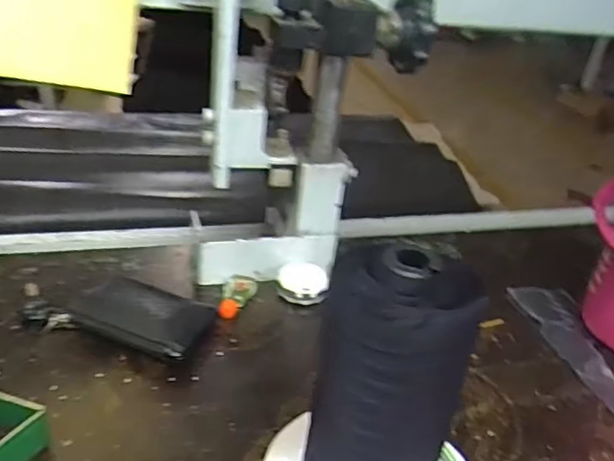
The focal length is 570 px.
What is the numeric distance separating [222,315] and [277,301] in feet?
0.192

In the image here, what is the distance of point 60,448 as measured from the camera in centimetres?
37.4

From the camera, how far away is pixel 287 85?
1.699 ft

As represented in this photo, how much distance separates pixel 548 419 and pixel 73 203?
3.870ft

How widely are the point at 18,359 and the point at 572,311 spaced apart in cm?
50.3

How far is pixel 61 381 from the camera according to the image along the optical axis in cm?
42.3

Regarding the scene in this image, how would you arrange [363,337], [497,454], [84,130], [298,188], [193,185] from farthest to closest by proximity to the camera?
1. [84,130]
2. [193,185]
3. [298,188]
4. [497,454]
5. [363,337]

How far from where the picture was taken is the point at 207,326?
1.612 feet

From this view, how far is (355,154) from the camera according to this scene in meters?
2.095

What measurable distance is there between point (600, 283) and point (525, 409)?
16.6 centimetres

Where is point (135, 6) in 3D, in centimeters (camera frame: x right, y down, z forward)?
(-14.0, -18.3, 46.6)

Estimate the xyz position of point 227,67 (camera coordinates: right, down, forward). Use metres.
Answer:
(-0.064, -0.131, 0.458)

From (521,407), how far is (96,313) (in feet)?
1.181

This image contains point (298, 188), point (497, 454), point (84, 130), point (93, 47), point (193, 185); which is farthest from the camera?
point (84, 130)

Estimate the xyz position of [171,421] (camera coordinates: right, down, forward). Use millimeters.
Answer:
(-95, 134, 401)

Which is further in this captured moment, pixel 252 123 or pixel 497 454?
pixel 252 123

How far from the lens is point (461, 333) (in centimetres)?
27.9

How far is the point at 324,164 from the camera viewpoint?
521mm

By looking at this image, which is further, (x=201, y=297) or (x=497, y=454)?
(x=201, y=297)

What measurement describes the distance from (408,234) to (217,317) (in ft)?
0.865

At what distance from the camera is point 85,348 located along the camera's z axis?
458 millimetres

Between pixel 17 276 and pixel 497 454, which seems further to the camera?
pixel 17 276

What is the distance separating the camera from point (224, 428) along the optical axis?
1.313 feet
